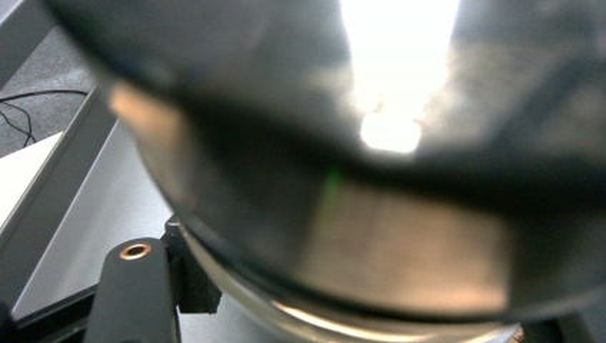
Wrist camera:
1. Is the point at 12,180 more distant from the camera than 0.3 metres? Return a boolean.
False
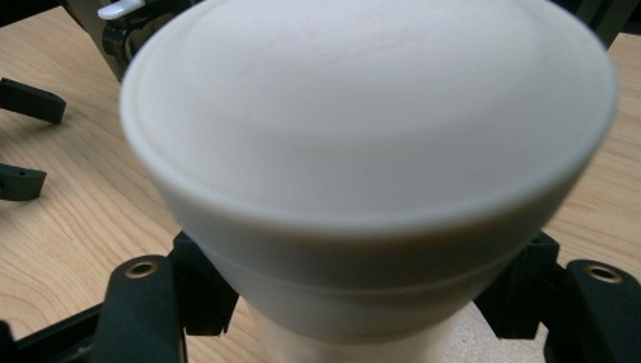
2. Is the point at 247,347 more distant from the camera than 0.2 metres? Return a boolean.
False
